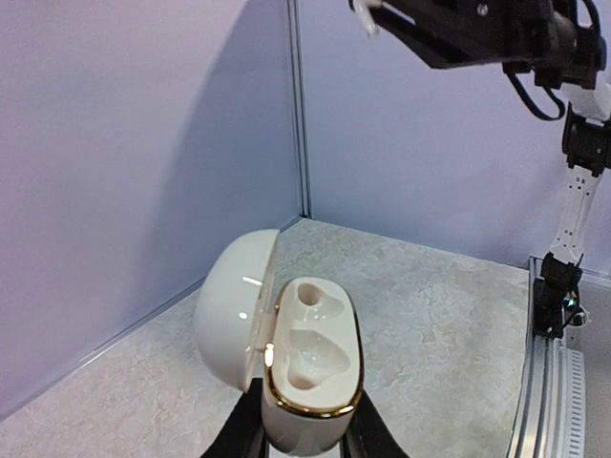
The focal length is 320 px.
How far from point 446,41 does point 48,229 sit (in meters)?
0.621

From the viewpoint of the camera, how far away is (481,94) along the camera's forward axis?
667 mm

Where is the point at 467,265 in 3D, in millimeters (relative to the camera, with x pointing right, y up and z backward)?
(413, -103, -744)

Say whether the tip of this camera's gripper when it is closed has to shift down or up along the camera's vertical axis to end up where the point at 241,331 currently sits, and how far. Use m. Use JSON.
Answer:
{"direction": "up", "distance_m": 0.028}

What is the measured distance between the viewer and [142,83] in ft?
1.807

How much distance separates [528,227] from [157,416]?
36.39 inches

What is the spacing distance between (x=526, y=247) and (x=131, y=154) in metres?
0.975

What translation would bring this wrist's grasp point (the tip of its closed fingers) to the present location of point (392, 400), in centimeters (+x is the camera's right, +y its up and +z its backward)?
(13.8, -21.8, -34.7)

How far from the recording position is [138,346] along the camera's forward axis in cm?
56.3

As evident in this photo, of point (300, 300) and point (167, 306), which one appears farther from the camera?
point (167, 306)

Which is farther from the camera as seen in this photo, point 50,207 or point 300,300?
point 50,207

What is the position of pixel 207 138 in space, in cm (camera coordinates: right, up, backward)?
(-22.3, 20.2, -72.4)

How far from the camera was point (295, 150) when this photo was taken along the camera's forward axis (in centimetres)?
102.4

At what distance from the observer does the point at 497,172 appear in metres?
0.718

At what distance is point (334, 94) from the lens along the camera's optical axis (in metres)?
0.901

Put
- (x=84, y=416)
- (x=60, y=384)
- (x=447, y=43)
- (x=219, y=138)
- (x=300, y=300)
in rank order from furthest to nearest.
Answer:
(x=219, y=138)
(x=60, y=384)
(x=84, y=416)
(x=447, y=43)
(x=300, y=300)

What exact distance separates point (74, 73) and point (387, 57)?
2.396ft

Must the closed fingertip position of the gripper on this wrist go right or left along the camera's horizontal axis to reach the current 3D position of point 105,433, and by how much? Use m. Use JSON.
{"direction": "left", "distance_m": 0.314}

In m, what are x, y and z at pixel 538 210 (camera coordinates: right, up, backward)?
(0.605, 0.037, -0.683)

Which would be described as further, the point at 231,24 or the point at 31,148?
the point at 231,24

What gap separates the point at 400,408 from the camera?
1.386 ft

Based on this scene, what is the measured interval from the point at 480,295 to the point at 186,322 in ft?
2.094

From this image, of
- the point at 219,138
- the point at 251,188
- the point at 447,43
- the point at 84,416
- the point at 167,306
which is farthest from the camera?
the point at 251,188

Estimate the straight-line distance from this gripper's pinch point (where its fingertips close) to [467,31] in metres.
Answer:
0.170

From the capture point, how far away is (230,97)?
75.4 cm

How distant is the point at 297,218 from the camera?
1.089m

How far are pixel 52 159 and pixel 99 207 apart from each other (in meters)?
0.132
